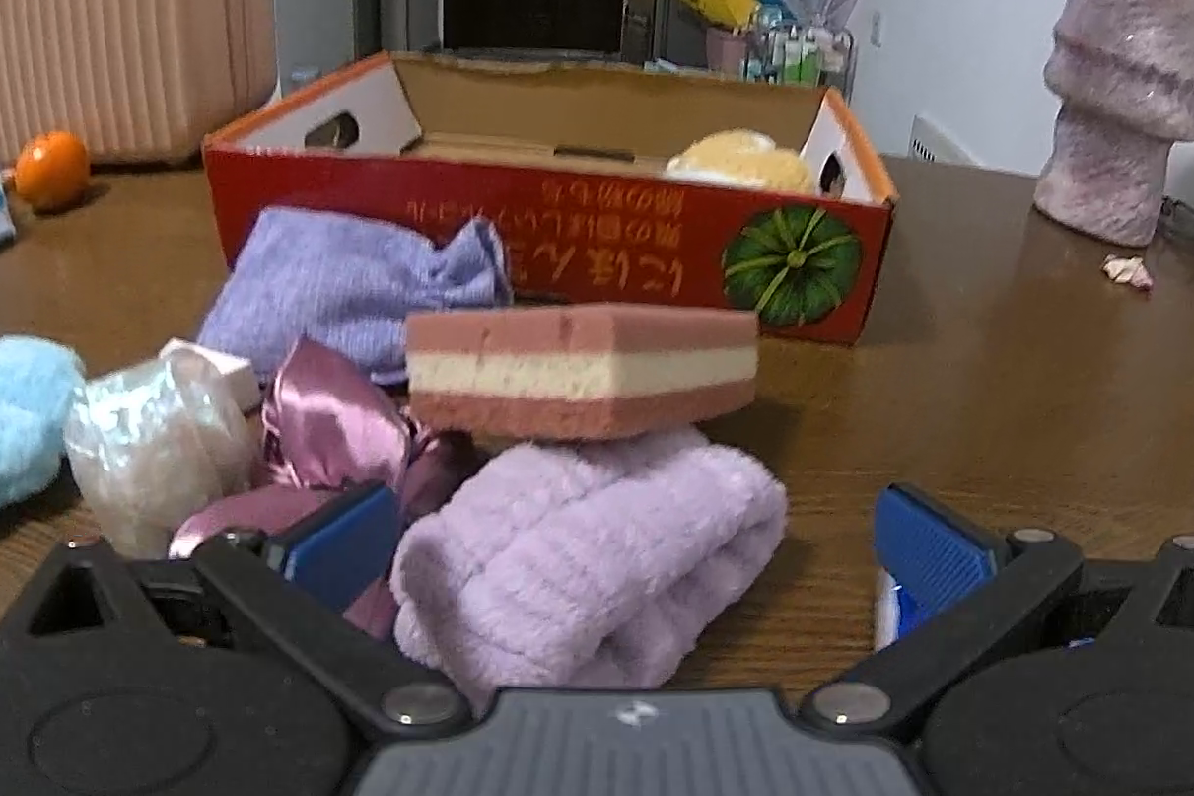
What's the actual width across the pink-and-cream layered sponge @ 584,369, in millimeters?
32 millimeters.
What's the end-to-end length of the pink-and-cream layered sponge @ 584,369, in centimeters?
10.7 centimeters.
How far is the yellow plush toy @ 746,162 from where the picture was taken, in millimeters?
361 millimeters.
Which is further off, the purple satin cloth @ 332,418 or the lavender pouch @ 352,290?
The lavender pouch.
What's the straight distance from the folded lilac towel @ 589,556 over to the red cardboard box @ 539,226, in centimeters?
18.2 centimeters.
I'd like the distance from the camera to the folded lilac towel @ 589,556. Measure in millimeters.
157 millimeters.
